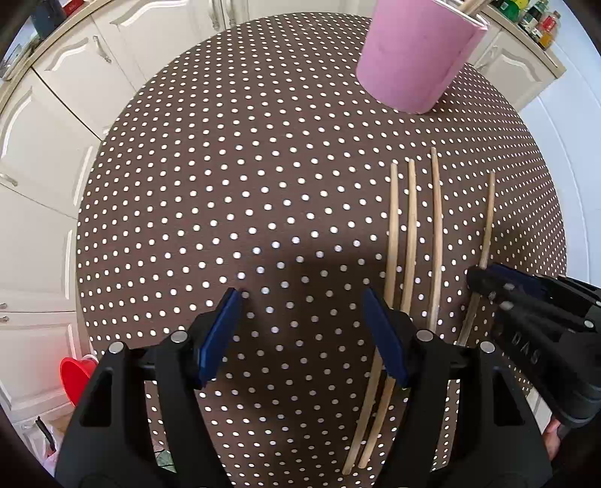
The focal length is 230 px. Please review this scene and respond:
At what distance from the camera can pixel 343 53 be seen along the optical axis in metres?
0.18

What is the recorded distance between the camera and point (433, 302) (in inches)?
5.01

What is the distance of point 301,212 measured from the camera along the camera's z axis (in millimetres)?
136

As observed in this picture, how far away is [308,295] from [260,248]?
0.04 m

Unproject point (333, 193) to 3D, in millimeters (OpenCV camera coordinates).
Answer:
(19, -24, 140)

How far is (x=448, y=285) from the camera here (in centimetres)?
13.2

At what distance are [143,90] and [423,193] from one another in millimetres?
263

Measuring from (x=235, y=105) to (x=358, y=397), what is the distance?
0.22 metres

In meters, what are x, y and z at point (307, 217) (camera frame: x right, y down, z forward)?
(0.003, -0.009, 0.136)

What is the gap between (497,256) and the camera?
14.0 centimetres

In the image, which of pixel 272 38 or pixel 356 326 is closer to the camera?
pixel 356 326

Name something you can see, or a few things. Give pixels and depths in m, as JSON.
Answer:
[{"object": "chopsticks", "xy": [412, 233], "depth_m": 0.136}, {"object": "dotted tabletop", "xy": [262, 187], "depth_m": 0.139}, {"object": "pink cup", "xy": [413, 60], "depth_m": 0.112}]

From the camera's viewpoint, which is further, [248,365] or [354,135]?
[354,135]

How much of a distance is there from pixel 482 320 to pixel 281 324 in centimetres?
15.0

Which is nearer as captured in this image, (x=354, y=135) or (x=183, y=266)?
(x=183, y=266)

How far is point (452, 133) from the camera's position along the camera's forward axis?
6.42 inches

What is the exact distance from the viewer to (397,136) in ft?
0.51

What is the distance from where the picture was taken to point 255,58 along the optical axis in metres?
0.17
